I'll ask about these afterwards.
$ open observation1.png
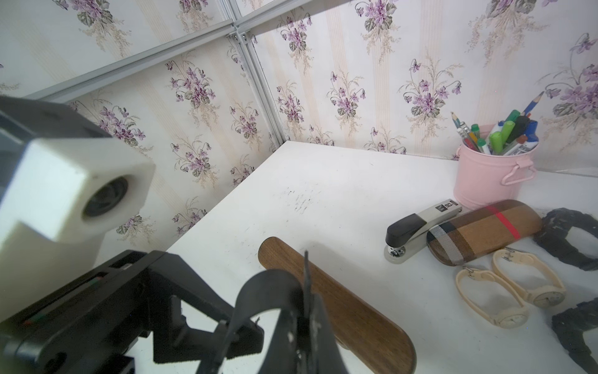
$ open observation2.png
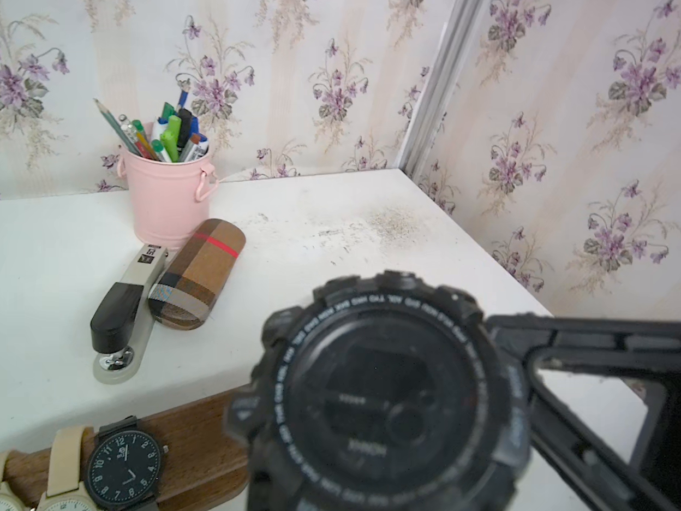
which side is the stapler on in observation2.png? left
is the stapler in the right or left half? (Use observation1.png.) right
